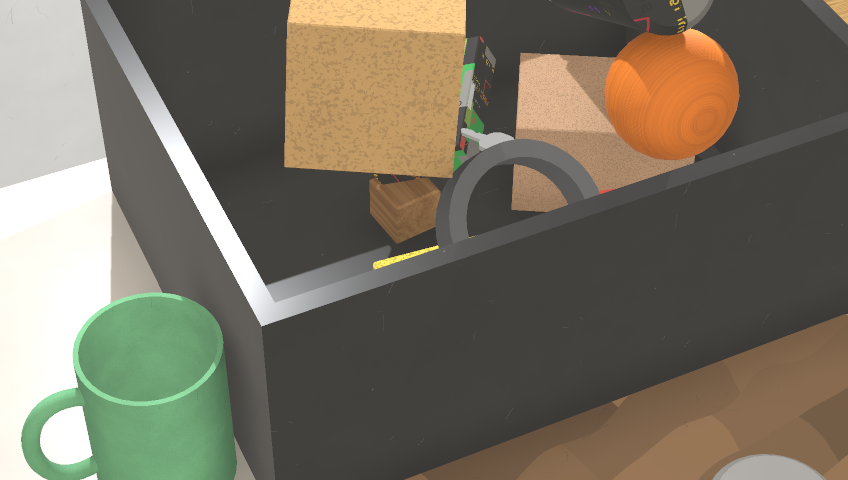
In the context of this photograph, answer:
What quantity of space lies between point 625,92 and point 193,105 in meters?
0.286

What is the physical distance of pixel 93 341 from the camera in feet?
3.125

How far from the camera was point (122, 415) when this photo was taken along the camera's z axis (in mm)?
911

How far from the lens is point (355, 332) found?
0.892 metres

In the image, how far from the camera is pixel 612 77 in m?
1.050

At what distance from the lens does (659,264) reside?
969mm

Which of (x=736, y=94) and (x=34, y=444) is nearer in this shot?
(x=34, y=444)

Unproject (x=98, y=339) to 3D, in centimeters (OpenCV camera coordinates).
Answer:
(-17.9, 5.5, 95.7)

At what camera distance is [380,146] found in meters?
0.987

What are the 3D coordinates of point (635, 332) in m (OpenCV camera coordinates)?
(0.122, 0.053, 1.004)

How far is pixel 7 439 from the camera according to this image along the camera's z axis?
3.345 feet

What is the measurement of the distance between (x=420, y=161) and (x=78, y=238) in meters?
0.268

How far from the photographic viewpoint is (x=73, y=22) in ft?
4.231

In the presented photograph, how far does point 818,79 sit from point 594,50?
247mm

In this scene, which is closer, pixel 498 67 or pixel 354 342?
pixel 354 342

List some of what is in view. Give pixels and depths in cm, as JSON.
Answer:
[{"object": "block", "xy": [404, 207], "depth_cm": 110.8}, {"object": "box", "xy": [374, 85], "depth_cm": 96.1}]

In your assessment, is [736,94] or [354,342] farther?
[736,94]

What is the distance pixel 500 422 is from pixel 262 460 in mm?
141
